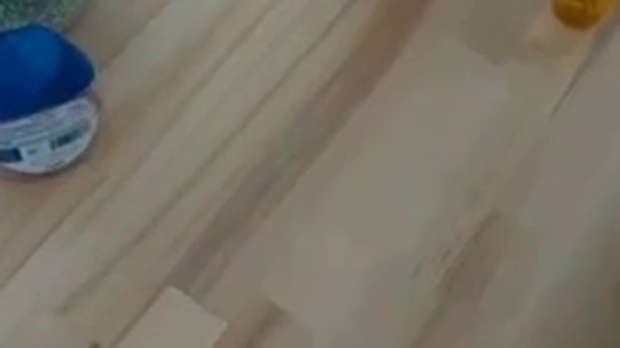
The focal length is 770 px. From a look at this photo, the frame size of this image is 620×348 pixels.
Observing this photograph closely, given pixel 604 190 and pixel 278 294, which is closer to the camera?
pixel 278 294

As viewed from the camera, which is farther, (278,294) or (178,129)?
(178,129)

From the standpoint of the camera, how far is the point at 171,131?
0.488 m

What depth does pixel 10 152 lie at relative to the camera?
0.422 metres

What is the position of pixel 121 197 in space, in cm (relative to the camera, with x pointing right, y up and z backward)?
(-11.2, -1.5, -46.1)

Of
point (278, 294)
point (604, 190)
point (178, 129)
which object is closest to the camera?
point (278, 294)

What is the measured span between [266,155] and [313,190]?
3.8 centimetres

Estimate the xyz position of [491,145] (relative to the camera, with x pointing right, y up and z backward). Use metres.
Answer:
(0.123, 0.018, -0.526)

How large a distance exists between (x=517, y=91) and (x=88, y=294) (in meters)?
0.324

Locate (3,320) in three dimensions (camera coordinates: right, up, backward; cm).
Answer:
(-16.8, -8.0, -41.4)

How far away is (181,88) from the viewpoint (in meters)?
0.505

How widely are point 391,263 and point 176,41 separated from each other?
205 millimetres

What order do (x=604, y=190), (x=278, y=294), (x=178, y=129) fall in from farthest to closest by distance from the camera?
(x=604, y=190)
(x=178, y=129)
(x=278, y=294)

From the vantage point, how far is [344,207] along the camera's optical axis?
0.484m

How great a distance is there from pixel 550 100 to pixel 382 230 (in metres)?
0.170

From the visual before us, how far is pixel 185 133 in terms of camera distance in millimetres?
489

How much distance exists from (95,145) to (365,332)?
0.654 feet

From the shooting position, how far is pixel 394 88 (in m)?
0.534

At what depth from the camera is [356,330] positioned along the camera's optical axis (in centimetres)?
44.6

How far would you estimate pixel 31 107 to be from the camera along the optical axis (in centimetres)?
39.7

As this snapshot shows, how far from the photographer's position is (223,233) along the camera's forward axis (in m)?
0.461

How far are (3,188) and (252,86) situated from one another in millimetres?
168
